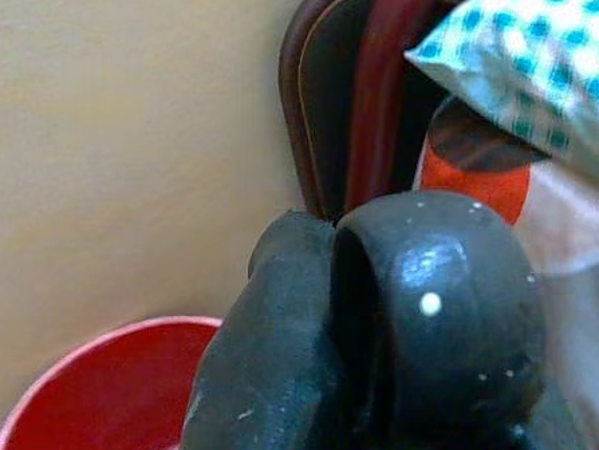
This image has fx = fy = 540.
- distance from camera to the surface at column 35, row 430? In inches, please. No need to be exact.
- 23 in
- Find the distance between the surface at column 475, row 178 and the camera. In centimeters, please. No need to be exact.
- 44 cm
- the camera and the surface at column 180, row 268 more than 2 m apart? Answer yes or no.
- no
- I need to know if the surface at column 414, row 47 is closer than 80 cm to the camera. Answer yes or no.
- yes
